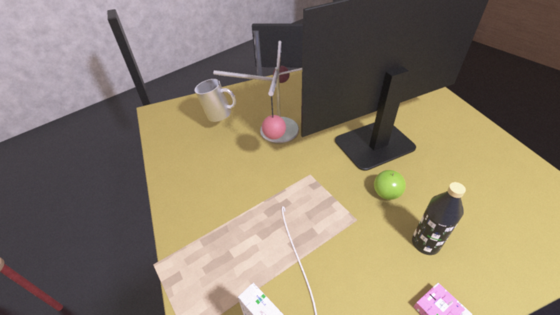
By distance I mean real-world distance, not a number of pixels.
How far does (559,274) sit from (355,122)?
66.9cm

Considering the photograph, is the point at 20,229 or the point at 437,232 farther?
the point at 20,229

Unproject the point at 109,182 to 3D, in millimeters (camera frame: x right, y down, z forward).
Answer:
(-1085, 157, 2063)

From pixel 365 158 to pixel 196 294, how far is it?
2.008 ft

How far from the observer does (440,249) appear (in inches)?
31.39

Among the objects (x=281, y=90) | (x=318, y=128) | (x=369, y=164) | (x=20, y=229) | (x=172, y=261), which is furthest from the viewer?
(x=20, y=229)

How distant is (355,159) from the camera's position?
39.54 inches

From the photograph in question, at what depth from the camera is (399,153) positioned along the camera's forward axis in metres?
1.015

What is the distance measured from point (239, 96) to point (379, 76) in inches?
23.41

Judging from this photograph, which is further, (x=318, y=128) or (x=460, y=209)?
(x=318, y=128)

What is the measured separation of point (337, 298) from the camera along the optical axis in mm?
723

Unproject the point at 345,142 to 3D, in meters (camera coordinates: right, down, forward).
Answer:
(0.213, -0.050, 1.058)

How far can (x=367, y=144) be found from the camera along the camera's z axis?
1049 mm

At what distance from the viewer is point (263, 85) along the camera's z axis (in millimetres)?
1322

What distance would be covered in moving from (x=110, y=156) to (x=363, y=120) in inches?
71.64

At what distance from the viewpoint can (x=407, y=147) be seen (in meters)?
1.033

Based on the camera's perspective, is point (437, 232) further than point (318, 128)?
No

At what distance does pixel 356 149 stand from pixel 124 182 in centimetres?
161.6

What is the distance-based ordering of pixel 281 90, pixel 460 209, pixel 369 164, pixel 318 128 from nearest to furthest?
pixel 460 209 < pixel 318 128 < pixel 369 164 < pixel 281 90

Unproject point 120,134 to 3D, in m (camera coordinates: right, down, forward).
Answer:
(-1.174, -0.168, 2.381)

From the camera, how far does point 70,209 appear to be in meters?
1.925

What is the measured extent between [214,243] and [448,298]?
549 mm

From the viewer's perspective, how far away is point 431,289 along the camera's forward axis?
70.4 cm
